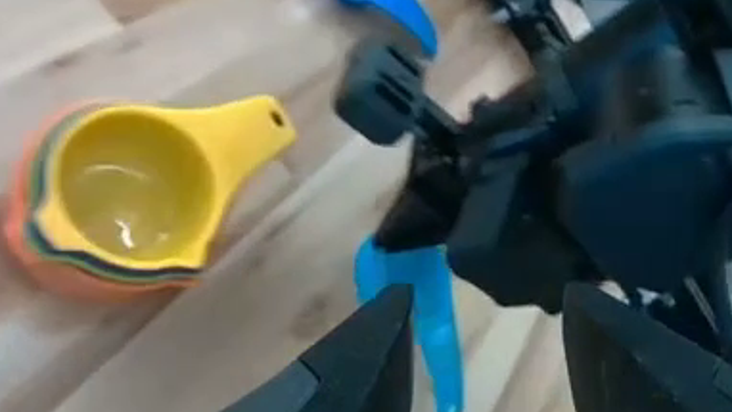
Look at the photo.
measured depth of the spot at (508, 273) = 26cm
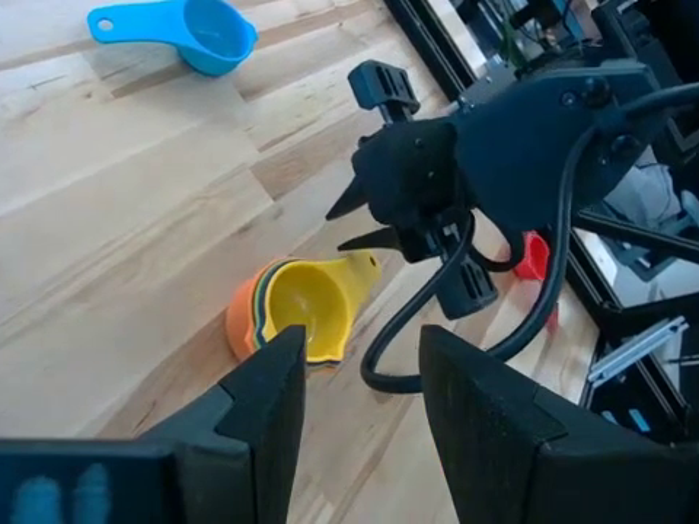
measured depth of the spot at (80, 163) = 32cm
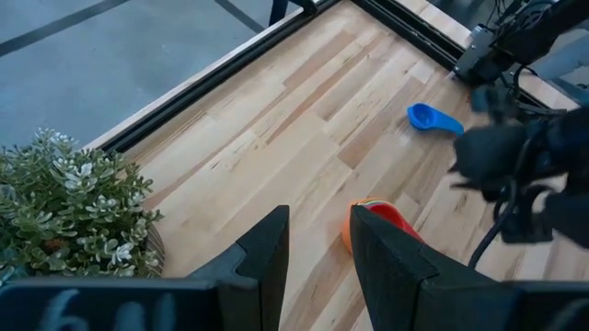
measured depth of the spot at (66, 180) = 22cm
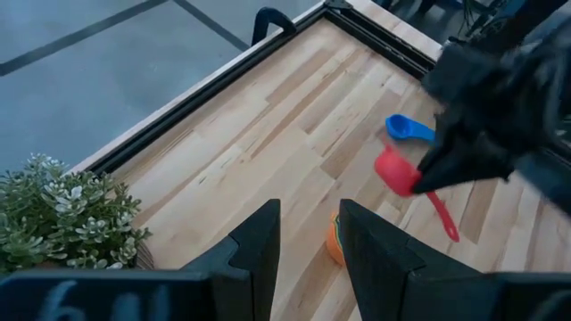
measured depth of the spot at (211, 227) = 43cm
